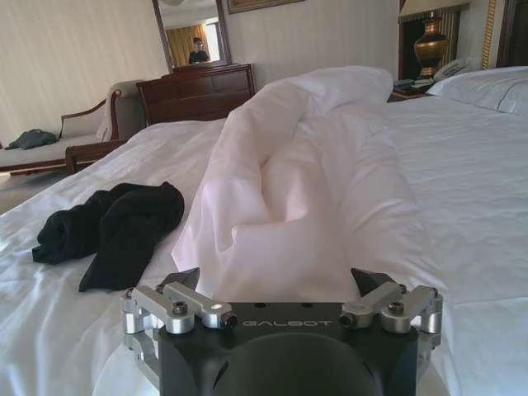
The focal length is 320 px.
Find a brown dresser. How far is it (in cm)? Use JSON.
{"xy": [202, 94], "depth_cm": 320.4}
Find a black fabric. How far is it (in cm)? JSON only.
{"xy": [35, 138], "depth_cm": 350.8}
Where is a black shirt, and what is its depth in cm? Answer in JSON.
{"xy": [199, 57], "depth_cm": 349.1}
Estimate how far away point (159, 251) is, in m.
0.575
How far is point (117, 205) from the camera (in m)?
0.610
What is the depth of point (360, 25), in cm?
332.6
